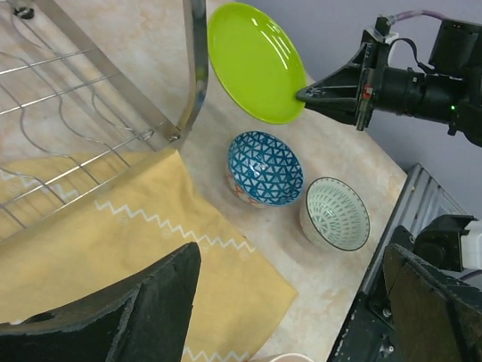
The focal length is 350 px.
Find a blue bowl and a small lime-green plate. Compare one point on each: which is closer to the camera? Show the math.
Blue bowl: at (264, 168), depth: about 50.2 cm
Small lime-green plate: at (254, 58), depth: about 42.5 cm
Compare the depths: 42.5 < 50.2
Closer: small lime-green plate
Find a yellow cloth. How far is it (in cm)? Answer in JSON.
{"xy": [102, 239], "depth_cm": 36.1}
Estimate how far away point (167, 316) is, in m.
0.111
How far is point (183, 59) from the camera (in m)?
0.555
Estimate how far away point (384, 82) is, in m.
0.430
